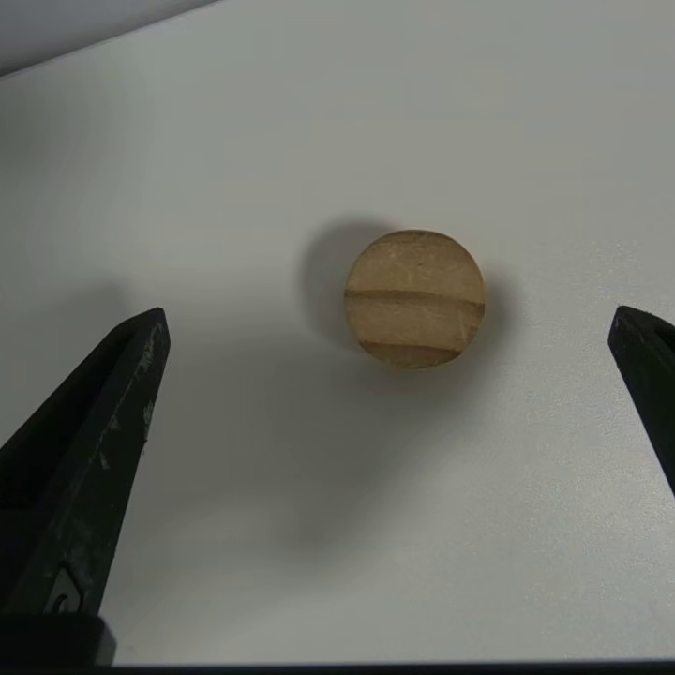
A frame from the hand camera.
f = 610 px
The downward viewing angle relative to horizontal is 89 deg.
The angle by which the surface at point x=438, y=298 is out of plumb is 89 deg.
